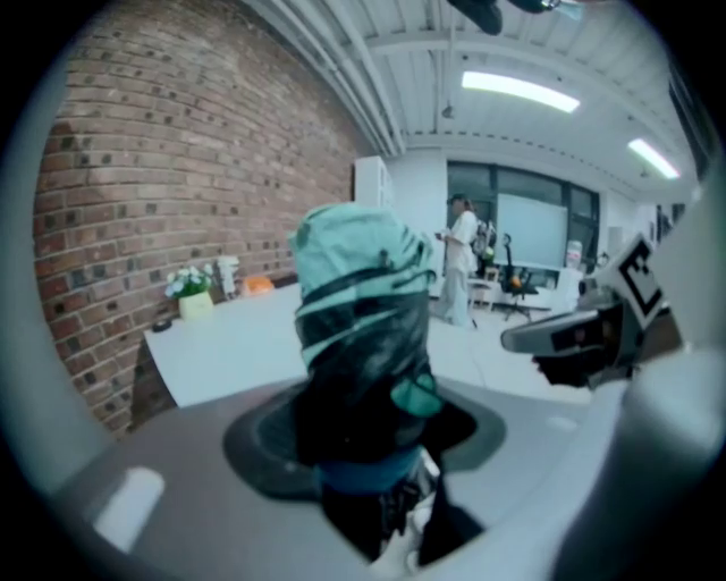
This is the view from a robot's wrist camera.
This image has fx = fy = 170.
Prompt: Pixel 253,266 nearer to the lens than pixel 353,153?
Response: Yes.

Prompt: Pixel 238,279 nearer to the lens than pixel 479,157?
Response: Yes.

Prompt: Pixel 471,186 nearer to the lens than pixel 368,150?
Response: No.

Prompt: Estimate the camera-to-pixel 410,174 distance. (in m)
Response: 2.49

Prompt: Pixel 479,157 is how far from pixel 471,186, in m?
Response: 0.54

